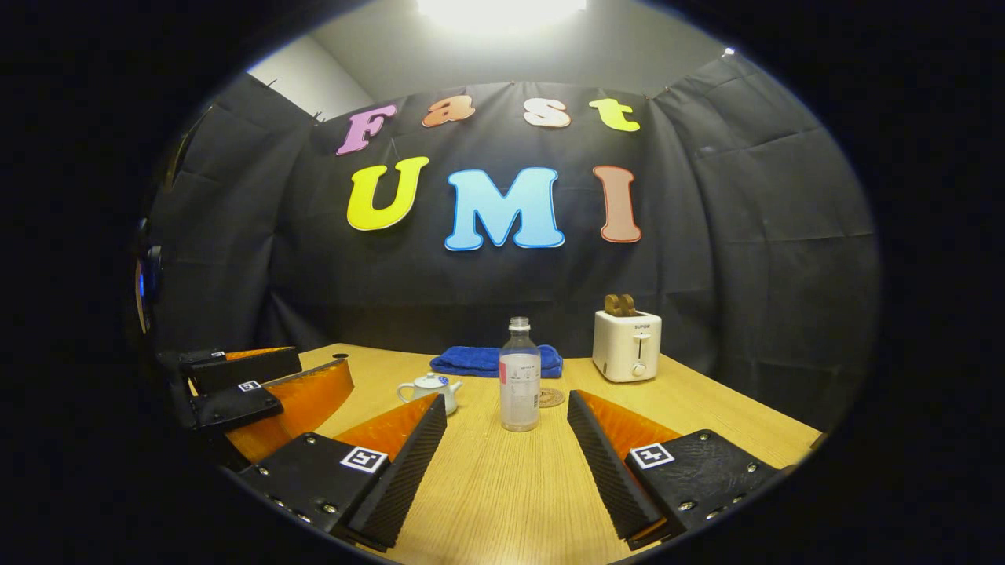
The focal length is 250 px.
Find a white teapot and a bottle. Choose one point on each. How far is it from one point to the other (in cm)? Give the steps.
White teapot: at (430, 383), depth ≈ 35.5 cm
Bottle: at (518, 354), depth ≈ 31.6 cm
Offset across the image ≈ 15.3 cm
Depth offset = 35.5 - 31.6 = 3.9 cm
Total distance = √(offset across the image² + depth offset²) = √(15.3² + 3.9²) = 15.8 cm
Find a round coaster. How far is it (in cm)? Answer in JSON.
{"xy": [550, 399], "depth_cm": 42.1}
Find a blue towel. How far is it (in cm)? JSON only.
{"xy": [462, 359], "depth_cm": 59.8}
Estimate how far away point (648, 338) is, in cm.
44.2
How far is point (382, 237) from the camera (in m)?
0.74
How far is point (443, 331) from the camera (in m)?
0.73
